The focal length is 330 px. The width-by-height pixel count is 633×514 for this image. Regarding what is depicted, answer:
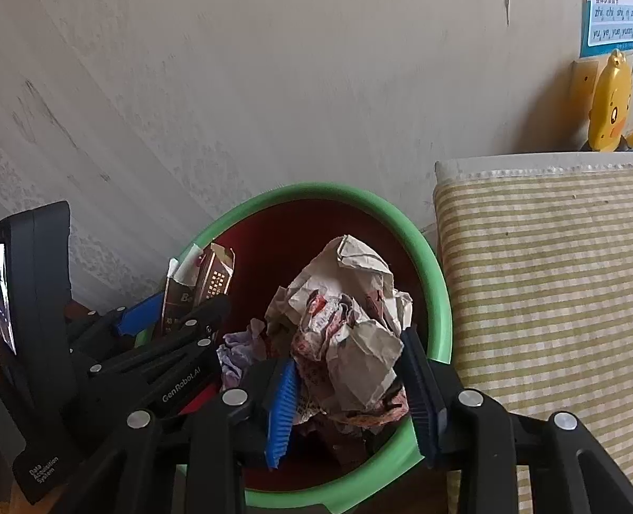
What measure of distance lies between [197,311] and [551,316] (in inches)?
8.89

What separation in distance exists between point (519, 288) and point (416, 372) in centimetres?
14.6

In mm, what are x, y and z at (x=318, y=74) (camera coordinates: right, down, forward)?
(-2, -219, 347)

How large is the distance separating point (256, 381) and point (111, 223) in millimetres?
460

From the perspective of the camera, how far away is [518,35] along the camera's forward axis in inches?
12.99

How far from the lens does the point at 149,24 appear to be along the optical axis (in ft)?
0.790

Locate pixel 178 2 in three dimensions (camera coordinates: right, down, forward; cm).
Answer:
(-15.0, -25.7, 23.4)

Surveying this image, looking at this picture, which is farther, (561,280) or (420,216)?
(420,216)

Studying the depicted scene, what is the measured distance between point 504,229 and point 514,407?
12.9 centimetres

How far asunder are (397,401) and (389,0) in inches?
15.54

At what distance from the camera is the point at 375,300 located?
0.121 m

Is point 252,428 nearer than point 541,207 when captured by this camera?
Yes

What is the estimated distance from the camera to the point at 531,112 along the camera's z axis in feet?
1.496

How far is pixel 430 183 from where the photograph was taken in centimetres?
54.8

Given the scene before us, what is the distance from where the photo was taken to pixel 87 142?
1.041 feet

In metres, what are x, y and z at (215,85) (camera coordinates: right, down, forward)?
(-0.121, -0.196, 0.326)

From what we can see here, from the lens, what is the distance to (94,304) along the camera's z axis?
552mm

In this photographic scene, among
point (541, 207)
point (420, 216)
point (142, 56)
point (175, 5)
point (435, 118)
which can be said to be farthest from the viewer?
point (420, 216)

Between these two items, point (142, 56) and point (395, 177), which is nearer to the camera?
point (142, 56)

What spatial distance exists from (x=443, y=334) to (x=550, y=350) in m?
0.078

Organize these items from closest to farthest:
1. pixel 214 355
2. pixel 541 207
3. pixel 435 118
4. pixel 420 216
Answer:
pixel 214 355 < pixel 541 207 < pixel 435 118 < pixel 420 216

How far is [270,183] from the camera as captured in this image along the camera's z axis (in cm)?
46.3

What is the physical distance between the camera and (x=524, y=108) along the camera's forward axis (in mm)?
446
